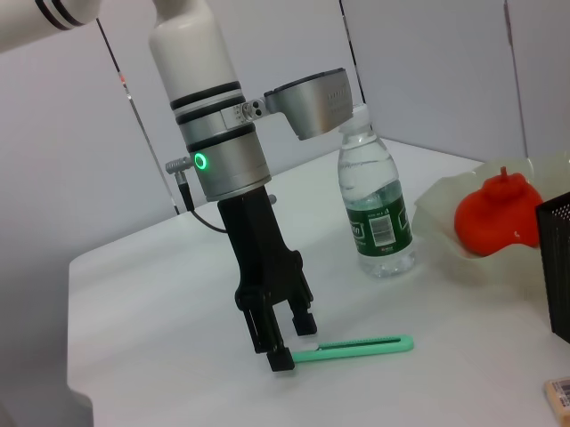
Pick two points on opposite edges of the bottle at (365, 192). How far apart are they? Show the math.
Actual span ≈ 5.7 cm
Opposite edges: (343, 198), (399, 184)
Apparent span = √((399 − 343)² + (198 − 184)²) = 58 px
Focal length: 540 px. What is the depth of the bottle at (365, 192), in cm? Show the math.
Distance = focal length × actual span ÷ apparent span = 540 × 5.7 ÷ 58 = 53.1 cm
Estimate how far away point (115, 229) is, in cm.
94.6
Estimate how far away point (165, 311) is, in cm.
64.2
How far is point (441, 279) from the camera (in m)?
0.532
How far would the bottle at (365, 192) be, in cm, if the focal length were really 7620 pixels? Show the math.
Distance = focal length × actual span ÷ apparent span = 7620 × 5.7 ÷ 58 = 748.9 cm
